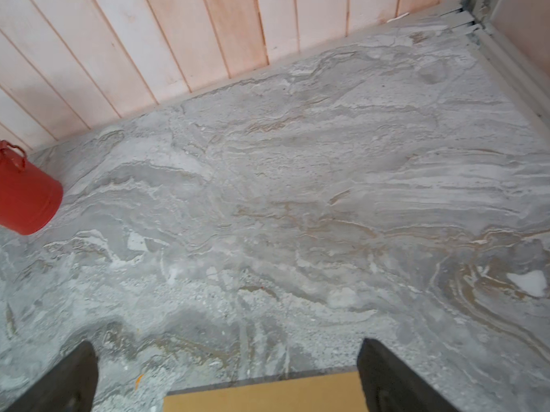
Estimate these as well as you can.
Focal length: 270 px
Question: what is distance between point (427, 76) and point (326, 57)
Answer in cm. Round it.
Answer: That's roughly 13cm.

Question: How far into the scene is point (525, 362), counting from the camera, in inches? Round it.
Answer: 9in, roughly.

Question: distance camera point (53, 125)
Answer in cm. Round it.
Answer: Approximately 45cm.

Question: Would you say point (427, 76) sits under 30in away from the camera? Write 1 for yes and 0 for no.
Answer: 1

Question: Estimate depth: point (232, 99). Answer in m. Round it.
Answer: Its depth is about 0.40m.

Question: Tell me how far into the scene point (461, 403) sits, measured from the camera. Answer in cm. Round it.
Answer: Approximately 21cm.

